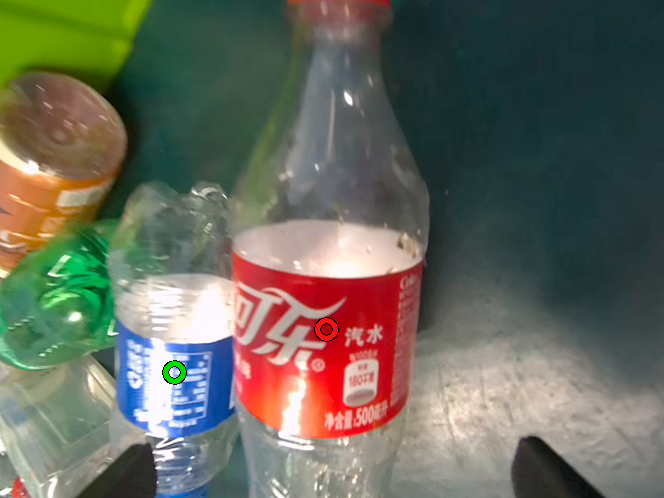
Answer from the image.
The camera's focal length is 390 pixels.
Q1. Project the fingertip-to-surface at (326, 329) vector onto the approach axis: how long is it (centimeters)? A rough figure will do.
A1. 2 centimetres ahead.

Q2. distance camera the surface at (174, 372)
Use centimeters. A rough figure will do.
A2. Around 15 centimetres.

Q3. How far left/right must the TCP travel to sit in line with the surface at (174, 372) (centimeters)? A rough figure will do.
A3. Estimate: 5 centimetres to the left.

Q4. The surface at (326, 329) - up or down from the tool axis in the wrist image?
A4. Up.

